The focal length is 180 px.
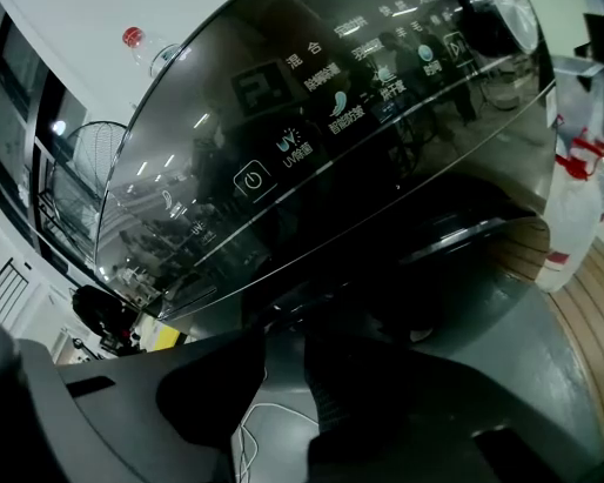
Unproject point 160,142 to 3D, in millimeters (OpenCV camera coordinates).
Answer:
(-75, -53, 70)

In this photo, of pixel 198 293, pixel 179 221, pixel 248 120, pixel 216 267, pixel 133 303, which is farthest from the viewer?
pixel 133 303

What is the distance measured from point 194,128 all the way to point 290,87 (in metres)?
0.050

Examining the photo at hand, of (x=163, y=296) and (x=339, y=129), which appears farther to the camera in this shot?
(x=163, y=296)

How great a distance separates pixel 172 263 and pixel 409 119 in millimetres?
191

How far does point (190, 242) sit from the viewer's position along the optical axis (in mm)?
114

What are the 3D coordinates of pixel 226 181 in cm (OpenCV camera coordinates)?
(-4.0, -3.2, 8.7)

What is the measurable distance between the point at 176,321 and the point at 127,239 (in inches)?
6.47

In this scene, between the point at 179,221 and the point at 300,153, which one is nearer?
the point at 300,153

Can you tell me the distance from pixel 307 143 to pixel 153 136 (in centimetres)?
8.3

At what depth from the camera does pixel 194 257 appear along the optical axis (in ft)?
0.406

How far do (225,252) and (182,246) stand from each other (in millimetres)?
34

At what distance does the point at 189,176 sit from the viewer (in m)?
0.084

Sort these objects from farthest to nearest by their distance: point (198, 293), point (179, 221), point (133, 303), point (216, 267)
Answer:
point (133, 303) → point (198, 293) → point (216, 267) → point (179, 221)

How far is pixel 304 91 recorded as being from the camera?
63 mm

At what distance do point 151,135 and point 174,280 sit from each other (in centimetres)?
12.9

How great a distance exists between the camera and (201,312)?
0.184 m

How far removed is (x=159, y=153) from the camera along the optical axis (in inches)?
2.90

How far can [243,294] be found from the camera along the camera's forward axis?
6.07 inches

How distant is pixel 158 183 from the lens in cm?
8.5

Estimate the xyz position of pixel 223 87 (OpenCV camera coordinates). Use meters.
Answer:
(-0.034, -0.069, 0.060)

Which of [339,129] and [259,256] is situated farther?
[259,256]

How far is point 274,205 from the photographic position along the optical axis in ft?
0.321
